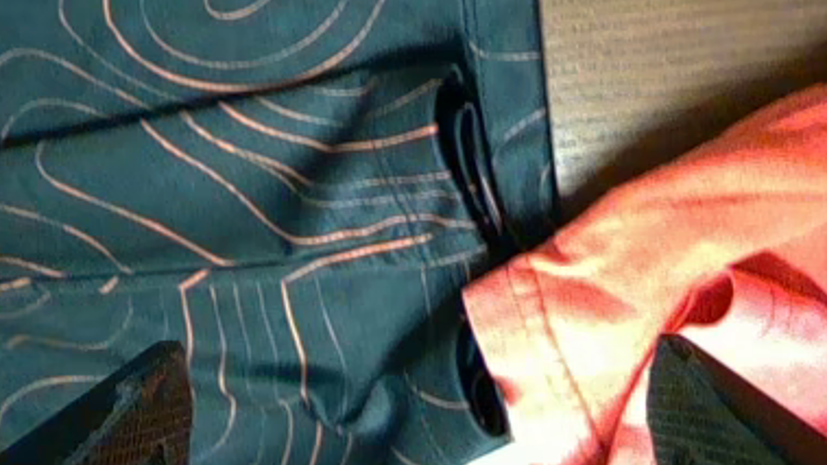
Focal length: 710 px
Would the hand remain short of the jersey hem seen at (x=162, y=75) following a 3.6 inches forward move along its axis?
Yes
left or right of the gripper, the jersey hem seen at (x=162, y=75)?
left
